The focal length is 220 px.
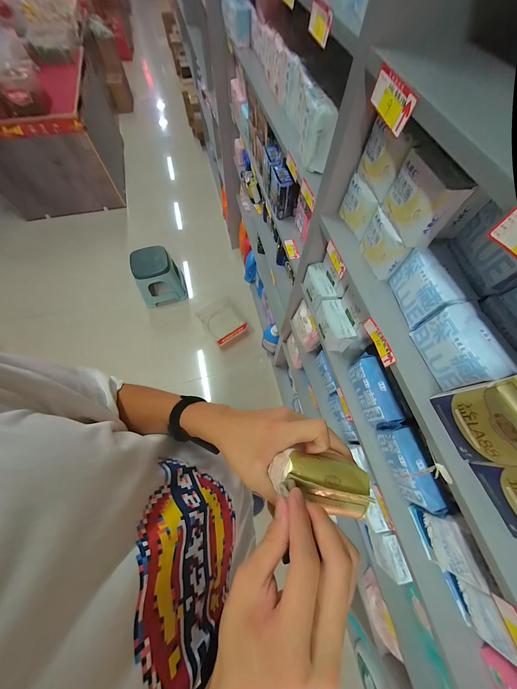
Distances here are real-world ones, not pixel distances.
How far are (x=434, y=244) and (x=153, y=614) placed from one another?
0.571 m

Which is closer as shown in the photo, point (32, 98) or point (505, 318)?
point (505, 318)

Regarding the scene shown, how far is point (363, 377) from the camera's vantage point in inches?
20.87

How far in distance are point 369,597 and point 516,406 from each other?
0.904m

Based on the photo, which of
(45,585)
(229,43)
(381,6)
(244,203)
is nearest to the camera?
(45,585)

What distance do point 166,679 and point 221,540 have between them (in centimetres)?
12.6

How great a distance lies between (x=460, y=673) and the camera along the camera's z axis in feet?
1.538

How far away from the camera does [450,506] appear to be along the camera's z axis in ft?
1.403

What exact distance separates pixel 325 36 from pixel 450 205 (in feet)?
1.205

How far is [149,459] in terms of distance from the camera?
10.48 inches

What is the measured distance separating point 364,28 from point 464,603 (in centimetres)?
94.4

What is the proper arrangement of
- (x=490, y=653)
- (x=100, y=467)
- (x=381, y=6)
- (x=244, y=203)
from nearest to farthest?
1. (x=100, y=467)
2. (x=381, y=6)
3. (x=490, y=653)
4. (x=244, y=203)

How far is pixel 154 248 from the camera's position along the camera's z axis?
162.8 cm

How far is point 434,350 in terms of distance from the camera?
0.346 m

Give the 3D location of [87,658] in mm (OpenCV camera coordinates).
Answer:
(-113, 208, 149)

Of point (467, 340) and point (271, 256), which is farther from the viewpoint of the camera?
point (271, 256)

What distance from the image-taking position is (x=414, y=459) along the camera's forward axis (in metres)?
0.457

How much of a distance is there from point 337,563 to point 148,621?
0.172 m

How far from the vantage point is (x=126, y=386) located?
1.237 feet

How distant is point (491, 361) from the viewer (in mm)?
285

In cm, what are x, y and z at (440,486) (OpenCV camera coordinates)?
(36.7, 28.7, 45.3)

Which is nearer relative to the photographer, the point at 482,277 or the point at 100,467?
the point at 100,467

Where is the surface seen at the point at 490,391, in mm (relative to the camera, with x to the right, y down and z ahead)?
(262, 53, 254)
